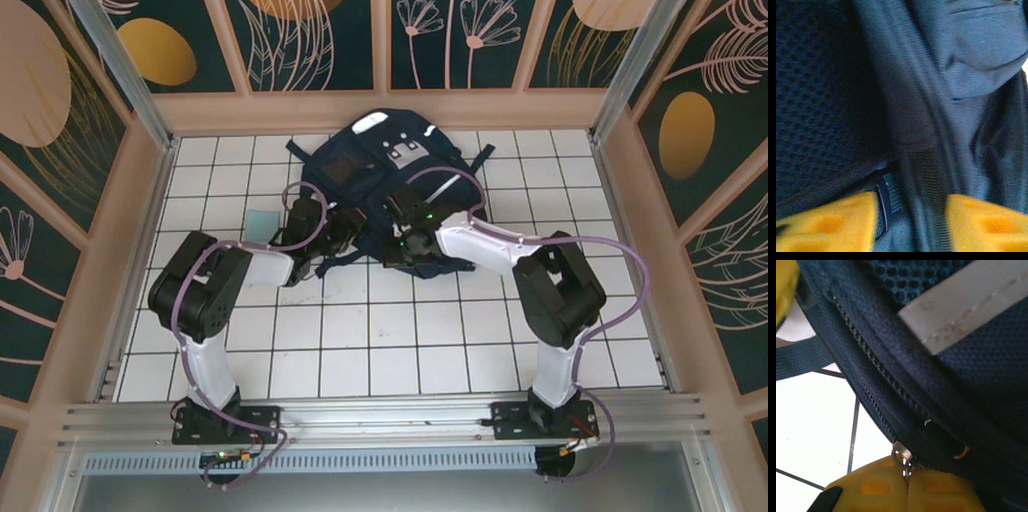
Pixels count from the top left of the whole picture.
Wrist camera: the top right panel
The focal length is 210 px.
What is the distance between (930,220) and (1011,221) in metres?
0.039

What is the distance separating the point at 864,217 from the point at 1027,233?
50mm

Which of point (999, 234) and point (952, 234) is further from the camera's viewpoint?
point (952, 234)

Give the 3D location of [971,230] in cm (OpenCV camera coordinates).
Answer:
(2.2, 3.3, 6.4)

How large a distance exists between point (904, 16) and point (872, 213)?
69 mm

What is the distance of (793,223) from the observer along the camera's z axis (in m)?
0.066

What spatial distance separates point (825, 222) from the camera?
0.236 feet

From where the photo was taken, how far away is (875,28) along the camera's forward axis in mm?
69

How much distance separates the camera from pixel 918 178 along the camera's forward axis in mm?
91

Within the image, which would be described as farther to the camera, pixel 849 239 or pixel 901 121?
pixel 901 121

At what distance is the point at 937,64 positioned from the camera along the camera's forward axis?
0.079 meters

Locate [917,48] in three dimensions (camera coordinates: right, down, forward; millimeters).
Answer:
(6, -27, 73)

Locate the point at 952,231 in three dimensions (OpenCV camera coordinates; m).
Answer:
(0.020, 0.042, 0.083)

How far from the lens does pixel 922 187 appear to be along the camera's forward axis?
0.302 feet

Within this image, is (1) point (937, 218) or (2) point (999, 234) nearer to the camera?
(2) point (999, 234)

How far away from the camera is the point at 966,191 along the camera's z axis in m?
0.091

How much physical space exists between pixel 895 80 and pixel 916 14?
24 millimetres

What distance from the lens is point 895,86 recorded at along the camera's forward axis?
0.078 metres

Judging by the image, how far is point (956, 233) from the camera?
7.9 centimetres

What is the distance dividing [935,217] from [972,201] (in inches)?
0.89
